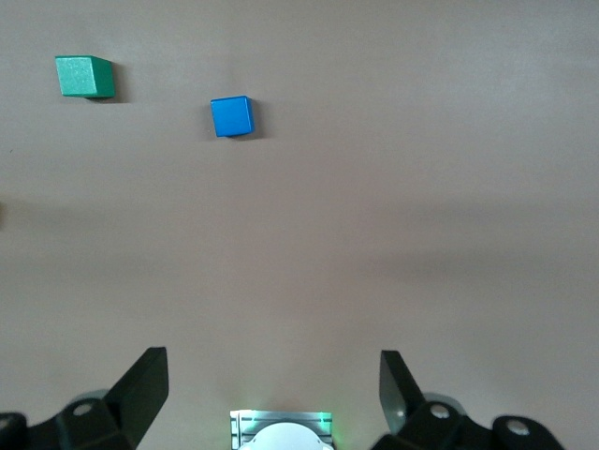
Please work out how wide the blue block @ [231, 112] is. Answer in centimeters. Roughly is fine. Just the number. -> 5
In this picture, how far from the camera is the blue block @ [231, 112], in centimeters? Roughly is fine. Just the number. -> 49
